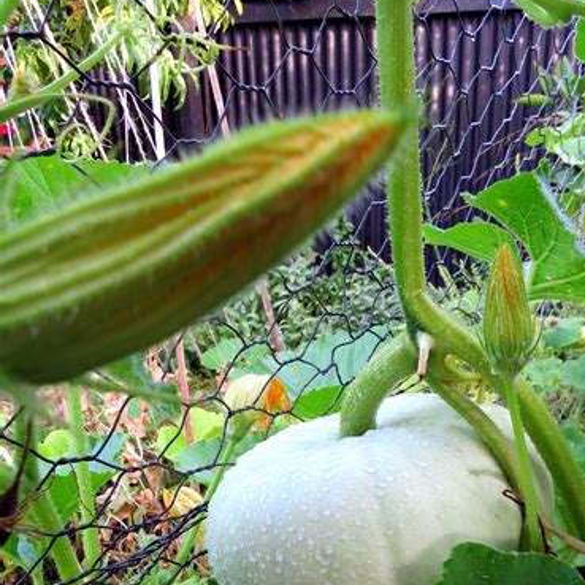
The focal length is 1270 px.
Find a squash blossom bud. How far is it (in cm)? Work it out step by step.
Location: (508, 316)
Opposite edges: (504, 244), (511, 379)
Apparent size = √((511 - 504)² + (379 - 244)²) = 135 px
Physical size ≈ 6.7 cm
Distance from the camera = focal length · physical size / apparent size = 1270 · 6.7 / 135 = 63.0 cm
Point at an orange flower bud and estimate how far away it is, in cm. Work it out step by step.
Location: (256, 401)
Opposite edges: (233, 416), (282, 386)
Apparent size = √((282 - 233)² + (416 - 386)²) = 57 px
Physical size ≈ 4.1 cm
Distance from the camera = focal length · physical size / apparent size = 1270 · 4.1 / 57 = 91.4 cm
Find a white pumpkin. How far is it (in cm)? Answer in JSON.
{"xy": [359, 525], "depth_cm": 65.3}
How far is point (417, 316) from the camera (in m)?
0.671
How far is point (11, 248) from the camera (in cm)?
41.3
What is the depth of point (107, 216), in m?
0.410
